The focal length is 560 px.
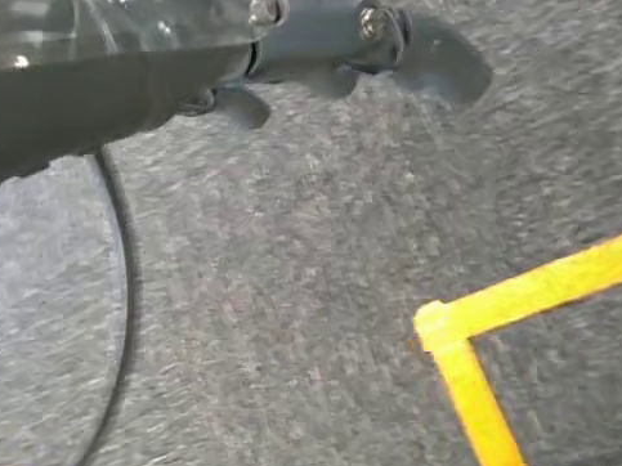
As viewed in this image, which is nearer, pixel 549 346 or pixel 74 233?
pixel 549 346

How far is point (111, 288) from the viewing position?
873 mm

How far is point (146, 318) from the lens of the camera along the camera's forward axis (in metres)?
0.843

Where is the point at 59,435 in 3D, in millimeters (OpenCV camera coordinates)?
(-398, 322, 864)

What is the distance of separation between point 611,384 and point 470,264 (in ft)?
0.661

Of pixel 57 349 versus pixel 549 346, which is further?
pixel 57 349

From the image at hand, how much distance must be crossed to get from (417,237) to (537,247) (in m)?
0.143

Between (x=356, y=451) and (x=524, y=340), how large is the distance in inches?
9.88

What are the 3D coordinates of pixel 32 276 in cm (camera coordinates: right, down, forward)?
(-47.2, 7.4, 93.1)

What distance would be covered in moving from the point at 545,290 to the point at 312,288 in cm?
29.3

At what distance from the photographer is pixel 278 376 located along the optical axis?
2.474 feet

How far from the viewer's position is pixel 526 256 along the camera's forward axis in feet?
2.183

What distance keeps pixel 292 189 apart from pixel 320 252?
100 mm

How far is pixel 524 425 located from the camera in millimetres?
637

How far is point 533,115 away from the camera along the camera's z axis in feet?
2.259

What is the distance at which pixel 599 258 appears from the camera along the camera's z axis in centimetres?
63.7

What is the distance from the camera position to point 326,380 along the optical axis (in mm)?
730

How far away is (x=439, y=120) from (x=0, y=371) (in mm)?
818

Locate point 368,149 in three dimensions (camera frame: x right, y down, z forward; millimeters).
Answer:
(78, -112, 756)

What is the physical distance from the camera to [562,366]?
63.3 centimetres
